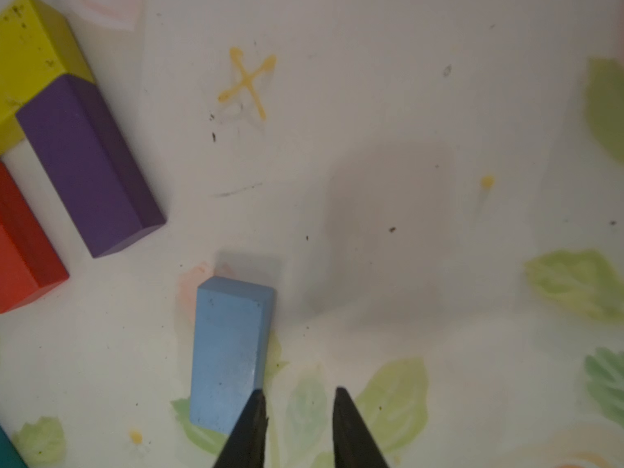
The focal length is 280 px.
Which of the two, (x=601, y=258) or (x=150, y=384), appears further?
(x=150, y=384)

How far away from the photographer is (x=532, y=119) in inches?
3.82

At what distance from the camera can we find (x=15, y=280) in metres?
0.114

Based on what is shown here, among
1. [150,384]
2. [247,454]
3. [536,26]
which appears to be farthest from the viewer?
[150,384]

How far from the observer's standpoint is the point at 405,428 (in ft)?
0.393

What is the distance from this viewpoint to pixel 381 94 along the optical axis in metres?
0.101

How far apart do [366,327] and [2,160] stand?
18.0 cm

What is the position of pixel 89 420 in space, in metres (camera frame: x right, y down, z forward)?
(-0.120, 0.094, 0.141)

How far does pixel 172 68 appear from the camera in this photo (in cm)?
10.6

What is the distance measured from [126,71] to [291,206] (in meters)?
0.084

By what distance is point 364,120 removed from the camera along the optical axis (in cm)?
10.3

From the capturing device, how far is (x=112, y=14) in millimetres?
105

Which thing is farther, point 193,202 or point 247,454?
point 193,202

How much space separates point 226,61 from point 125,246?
0.083m

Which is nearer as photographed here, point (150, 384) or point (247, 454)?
point (247, 454)

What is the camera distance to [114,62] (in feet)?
0.355

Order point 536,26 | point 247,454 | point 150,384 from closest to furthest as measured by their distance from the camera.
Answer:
point 247,454
point 536,26
point 150,384

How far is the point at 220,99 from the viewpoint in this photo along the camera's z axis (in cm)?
10.6

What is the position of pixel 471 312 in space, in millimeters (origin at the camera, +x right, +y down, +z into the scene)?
(62, 29, 110)

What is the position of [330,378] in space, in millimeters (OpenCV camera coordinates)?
(8, 59, 120)

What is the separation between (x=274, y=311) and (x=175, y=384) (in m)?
0.064

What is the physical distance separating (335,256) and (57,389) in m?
0.164

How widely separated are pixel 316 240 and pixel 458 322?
6.3cm
